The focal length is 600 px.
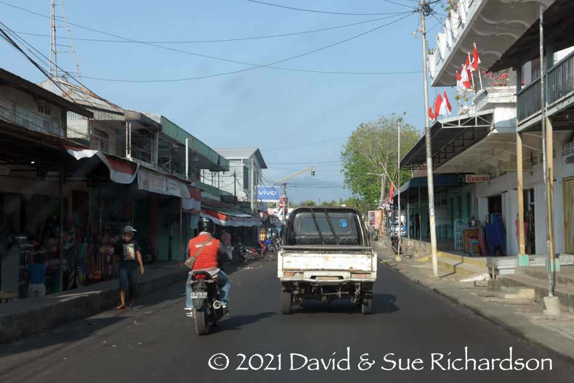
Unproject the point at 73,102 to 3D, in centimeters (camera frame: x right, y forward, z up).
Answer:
(-760, 2120, 315)

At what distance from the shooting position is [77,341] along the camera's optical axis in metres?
9.16

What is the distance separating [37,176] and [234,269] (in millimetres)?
12533

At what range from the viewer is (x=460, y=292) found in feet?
51.6

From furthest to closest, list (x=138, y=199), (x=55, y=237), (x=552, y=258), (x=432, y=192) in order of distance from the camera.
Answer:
(x=138, y=199), (x=432, y=192), (x=55, y=237), (x=552, y=258)

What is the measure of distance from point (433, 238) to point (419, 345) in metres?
12.4

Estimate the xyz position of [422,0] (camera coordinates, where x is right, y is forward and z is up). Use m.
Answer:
(4.69, 20.64, 6.60)

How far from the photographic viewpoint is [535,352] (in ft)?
26.7

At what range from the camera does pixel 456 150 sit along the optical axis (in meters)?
26.5

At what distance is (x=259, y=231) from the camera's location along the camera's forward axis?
62750 mm

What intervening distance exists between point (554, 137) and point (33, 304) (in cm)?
1510

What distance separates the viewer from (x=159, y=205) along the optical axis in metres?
27.7

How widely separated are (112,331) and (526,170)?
1631 centimetres

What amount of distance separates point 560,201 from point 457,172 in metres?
14.9

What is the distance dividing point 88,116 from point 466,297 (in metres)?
15.0

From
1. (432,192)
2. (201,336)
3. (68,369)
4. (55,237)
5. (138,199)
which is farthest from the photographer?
(138,199)

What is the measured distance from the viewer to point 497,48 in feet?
83.8

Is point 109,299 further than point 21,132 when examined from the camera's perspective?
Yes

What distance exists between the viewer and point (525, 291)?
13.4 m

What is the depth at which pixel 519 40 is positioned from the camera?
1448cm

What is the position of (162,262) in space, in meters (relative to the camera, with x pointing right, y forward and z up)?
(-5.57, 26.70, -3.18)

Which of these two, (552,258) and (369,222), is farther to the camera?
(369,222)

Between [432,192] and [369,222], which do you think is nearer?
[432,192]
